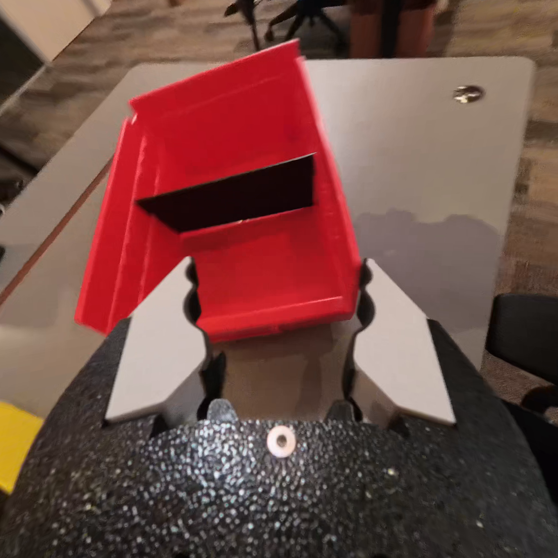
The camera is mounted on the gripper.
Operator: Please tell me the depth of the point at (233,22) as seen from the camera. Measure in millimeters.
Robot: It's roughly 2072mm from the lens.
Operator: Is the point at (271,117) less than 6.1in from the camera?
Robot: No.
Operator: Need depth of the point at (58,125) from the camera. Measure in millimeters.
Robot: Looks like 2086mm.
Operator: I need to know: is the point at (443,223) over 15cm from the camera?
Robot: Yes.
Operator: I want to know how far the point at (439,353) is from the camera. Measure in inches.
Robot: Around 2.9in.
